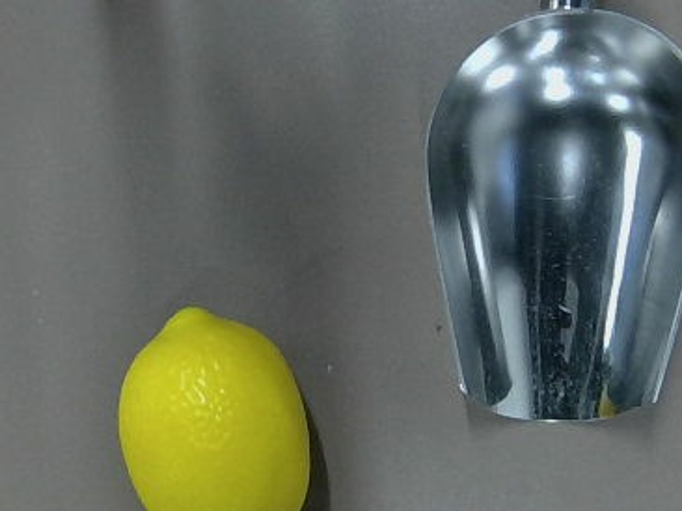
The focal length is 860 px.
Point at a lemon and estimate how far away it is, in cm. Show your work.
Pixel: (213, 413)
Edge pixels: (120, 402), (309, 472)
Apparent size = √((309 - 120)² + (472 - 402)²) = 202 px
Actual size ≈ 7.0 cm
Depth = focal length · actual size / apparent size = 860 · 7.0 / 202 = 29.8 cm
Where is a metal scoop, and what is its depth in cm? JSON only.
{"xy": [572, 129], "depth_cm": 29.2}
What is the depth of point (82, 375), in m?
0.353
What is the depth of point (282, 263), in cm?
34.5
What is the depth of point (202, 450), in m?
0.281
